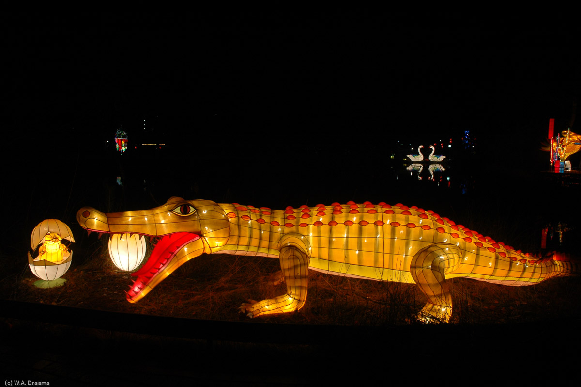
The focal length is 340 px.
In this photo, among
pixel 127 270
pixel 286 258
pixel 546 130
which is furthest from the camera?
pixel 546 130

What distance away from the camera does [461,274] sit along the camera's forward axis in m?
2.76

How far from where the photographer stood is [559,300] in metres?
3.15

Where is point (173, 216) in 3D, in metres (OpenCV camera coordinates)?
(-0.89, 0.17, 2.58)

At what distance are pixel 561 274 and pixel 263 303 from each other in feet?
8.90

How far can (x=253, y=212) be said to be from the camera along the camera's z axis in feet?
9.51

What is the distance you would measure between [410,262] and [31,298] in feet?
11.2

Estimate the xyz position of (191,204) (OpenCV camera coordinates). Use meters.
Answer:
(-0.78, 0.08, 2.65)

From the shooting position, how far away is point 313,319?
282 centimetres

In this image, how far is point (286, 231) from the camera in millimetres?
2793

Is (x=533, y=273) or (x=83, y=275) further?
(x=83, y=275)

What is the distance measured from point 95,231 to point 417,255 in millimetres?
2359

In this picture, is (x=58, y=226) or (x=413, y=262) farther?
(x=58, y=226)

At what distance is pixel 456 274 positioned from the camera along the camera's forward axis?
2.75 metres

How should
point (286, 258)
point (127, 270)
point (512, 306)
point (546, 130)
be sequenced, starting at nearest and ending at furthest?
1. point (286, 258)
2. point (512, 306)
3. point (127, 270)
4. point (546, 130)

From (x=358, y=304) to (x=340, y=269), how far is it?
49 centimetres

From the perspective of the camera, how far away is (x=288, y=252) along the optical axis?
2602mm

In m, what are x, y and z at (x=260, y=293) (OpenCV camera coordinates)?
(-0.29, 0.97, 3.32)

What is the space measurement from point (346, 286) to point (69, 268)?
3.09 m

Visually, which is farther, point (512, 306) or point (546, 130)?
point (546, 130)

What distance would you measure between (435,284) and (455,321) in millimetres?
403

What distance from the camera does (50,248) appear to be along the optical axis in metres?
3.34

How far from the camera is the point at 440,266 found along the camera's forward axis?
2525 millimetres
